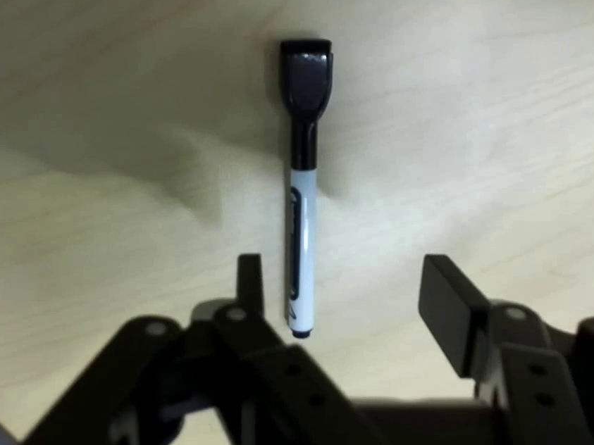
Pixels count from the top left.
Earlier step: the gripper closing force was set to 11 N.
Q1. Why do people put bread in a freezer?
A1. Freezing slows staling and mold, so the bread keeps longer.

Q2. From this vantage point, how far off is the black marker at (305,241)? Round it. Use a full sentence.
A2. The distance between the camera and the black marker at (305,241) comes out to 21 cm.

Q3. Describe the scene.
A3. A slim marker with a white barrel and a dark, wide-ended cap lies on a pale wood-grain surface. Two black gripper fingers reach in from the bottom of the view. Soft shadows fall across the surface.

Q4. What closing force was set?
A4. 11 N

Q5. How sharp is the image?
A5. It is a little soft and grainy, with the gripper fingers looking blurry.

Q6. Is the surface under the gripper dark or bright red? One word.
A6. Neither

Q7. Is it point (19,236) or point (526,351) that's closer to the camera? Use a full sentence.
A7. Measured from the camera, the closer of point (19,236) and point (526,351) is point (526,351).

